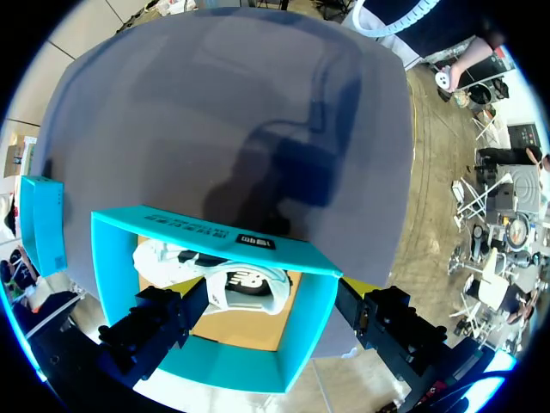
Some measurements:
As far as I can tell, the point at (x=220, y=339) is 338 millimeters from the camera.
The range from the camera to the point at (x=132, y=306) is 280 millimeters.
The point at (x=281, y=98) lies at roughly 316 millimeters from the camera.
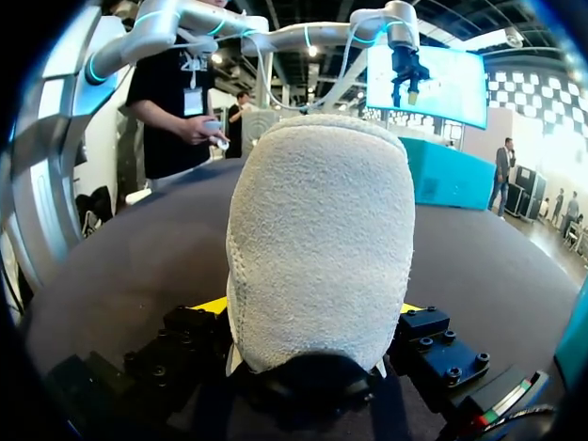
As far as I can tell, the point at (x=271, y=278) is 56 millimeters from the camera.
The range from the camera to the point at (x=280, y=56) is 4478 millimeters.
The point at (x=307, y=354) lies at roughly 50 millimeters from the camera.
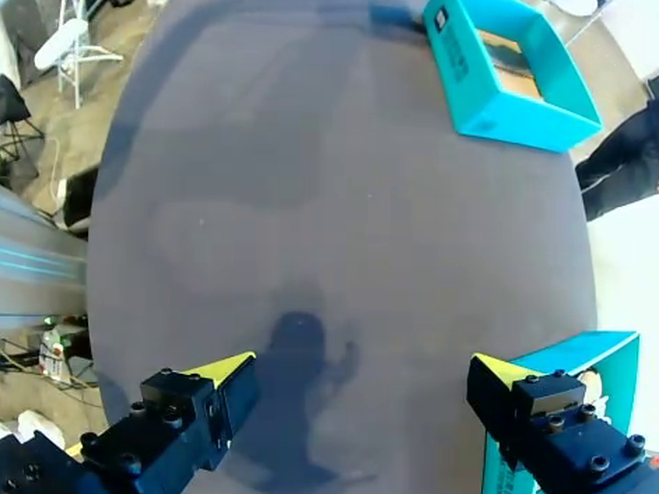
As far as I can tell, the point at (x=412, y=451) is 365 millimeters from the camera.
The range from the camera to the point at (x=528, y=171) is 468 millimeters.
The point at (x=150, y=301) lies at roughly 372 millimeters from the camera.
